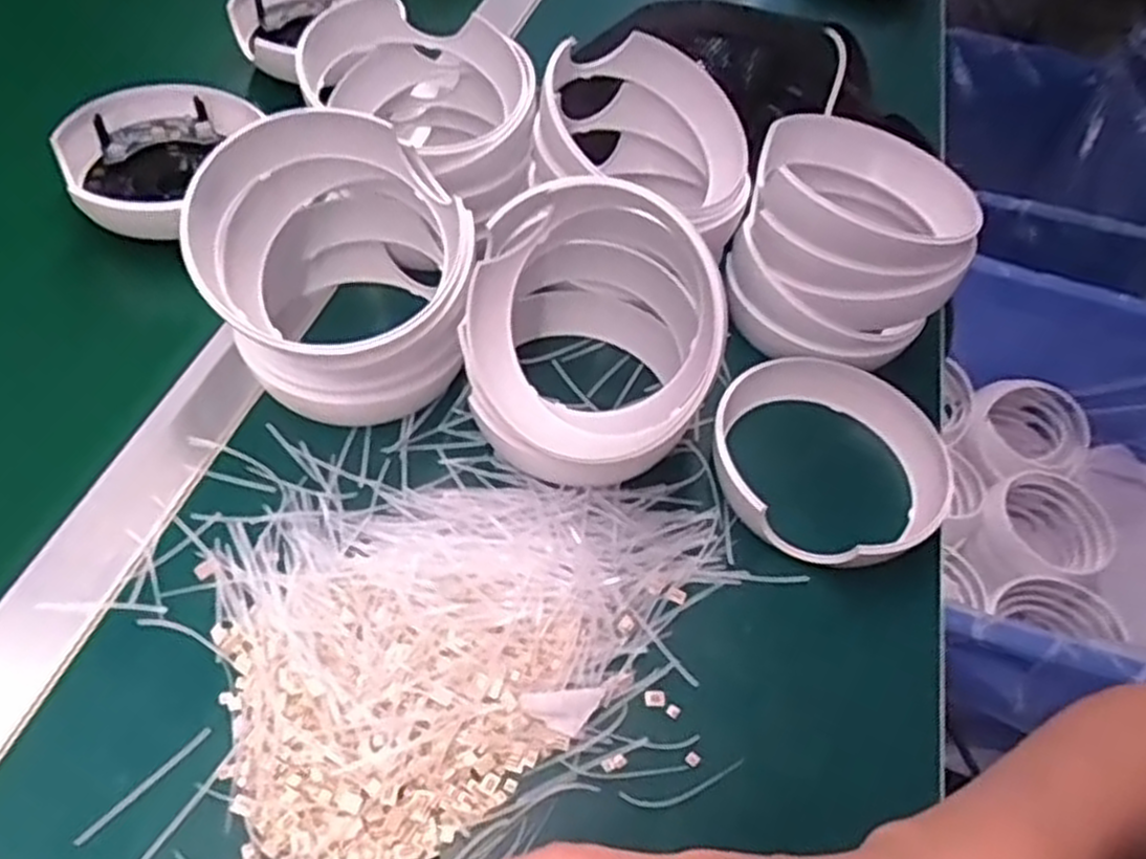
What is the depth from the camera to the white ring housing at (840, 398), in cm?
41.3
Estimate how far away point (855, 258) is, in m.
0.415
